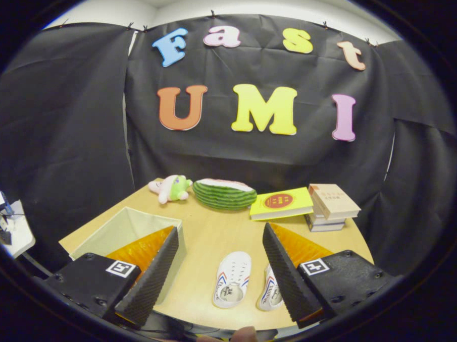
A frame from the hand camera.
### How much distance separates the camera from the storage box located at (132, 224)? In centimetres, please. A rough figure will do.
Roughly 41 cm

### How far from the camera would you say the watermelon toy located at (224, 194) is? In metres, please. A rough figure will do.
Roughly 0.67 m

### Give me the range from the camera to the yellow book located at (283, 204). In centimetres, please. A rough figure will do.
Roughly 63 cm

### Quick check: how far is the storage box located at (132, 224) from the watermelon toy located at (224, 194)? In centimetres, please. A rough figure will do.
Roughly 39 cm

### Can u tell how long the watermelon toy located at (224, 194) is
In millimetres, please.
Roughly 286 mm

